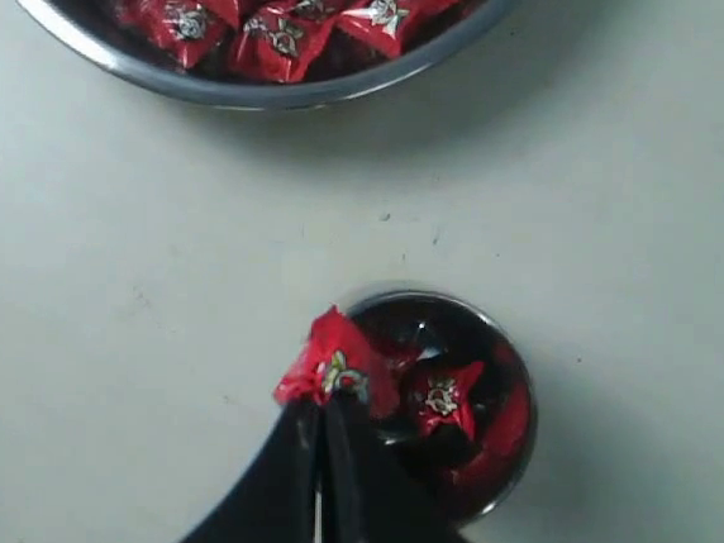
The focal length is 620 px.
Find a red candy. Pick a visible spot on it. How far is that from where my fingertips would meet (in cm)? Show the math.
Where the fingertips would meet: at (324, 442), depth ≈ 12.0 cm
Red candy: at (276, 44), depth ≈ 22.8 cm
Ahead = object depth − fingertip depth = 22.8 − 12.0 = 10.8 cm
Right of the fingertips ≈ -1.8 cm
Down from the fingertips ≈ -11.6 cm
Total distance = √(ahead² + right² + down²) = √(10.8² + (-1.8)² + (-11.6)²) = 16.0 cm
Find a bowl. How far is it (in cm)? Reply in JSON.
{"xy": [77, 22], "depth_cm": 21.8}
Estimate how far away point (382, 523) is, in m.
0.076
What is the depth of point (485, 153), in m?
0.247
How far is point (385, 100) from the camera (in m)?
0.250
